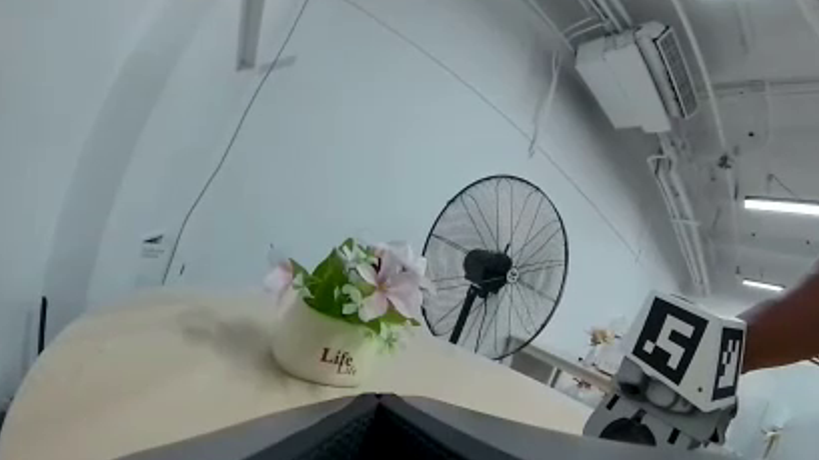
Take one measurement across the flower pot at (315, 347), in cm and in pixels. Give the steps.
Physical size ≈ 12.2 cm
Edges: (274, 328), (370, 370)
Apparent size = √((370 − 274)² + (370 − 328)²) = 105 px
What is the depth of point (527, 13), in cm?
192.0
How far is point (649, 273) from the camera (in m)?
3.472
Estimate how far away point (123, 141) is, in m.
0.520
